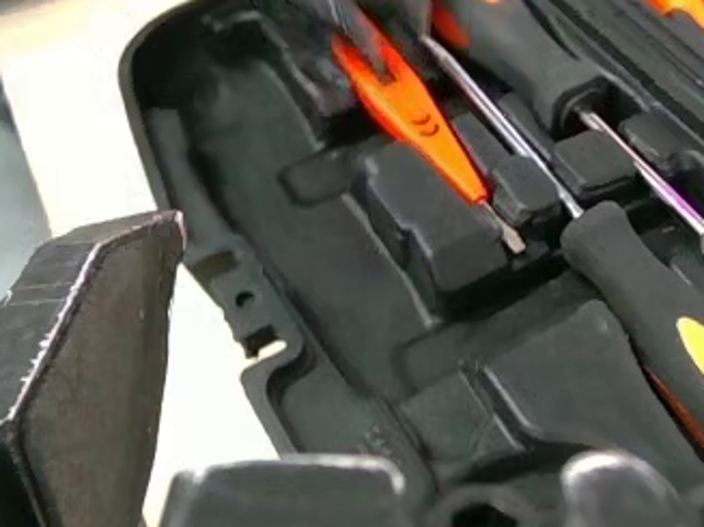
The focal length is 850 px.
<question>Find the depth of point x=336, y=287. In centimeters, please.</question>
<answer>23.3 centimeters.</answer>
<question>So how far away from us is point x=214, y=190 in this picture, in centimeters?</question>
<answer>25.5 centimeters.</answer>
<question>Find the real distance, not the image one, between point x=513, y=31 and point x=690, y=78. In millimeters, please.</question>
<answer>53 millimeters.</answer>
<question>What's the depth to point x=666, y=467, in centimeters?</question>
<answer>17.8 centimeters.</answer>
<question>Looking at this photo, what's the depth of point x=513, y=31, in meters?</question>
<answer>0.254 meters.</answer>
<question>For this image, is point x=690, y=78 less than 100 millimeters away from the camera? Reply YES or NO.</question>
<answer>NO.</answer>
